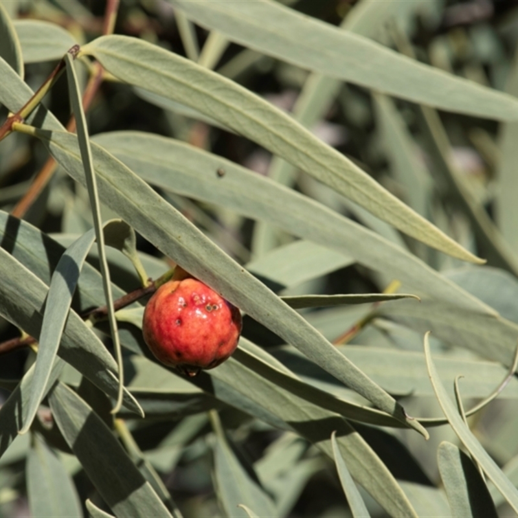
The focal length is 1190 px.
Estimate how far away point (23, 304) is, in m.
0.247
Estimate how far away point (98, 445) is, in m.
0.275
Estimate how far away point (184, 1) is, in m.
0.299
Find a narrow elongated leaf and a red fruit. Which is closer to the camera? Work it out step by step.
Narrow elongated leaf: pixel (275, 209), depth ≈ 29.6 cm
Red fruit: pixel (190, 326), depth ≈ 24.4 cm
Depths: 24.4 < 29.6
Closer to the camera: red fruit
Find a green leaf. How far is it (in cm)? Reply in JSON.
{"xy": [259, 128], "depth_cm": 26.9}
